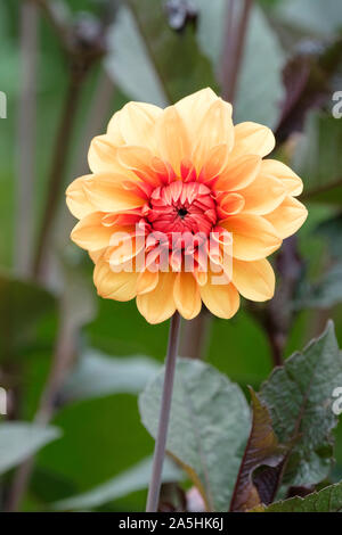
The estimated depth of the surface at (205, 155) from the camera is 20.0 inches.
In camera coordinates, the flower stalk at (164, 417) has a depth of 20.4 inches.
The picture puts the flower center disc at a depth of 19.9 inches.
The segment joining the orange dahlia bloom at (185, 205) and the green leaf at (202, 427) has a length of 7.0 inches.
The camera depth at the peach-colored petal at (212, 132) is 20.0 inches.
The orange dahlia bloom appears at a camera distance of 19.9 inches.
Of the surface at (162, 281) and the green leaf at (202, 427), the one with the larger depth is the green leaf at (202, 427).
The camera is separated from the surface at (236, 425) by 25.3 inches.
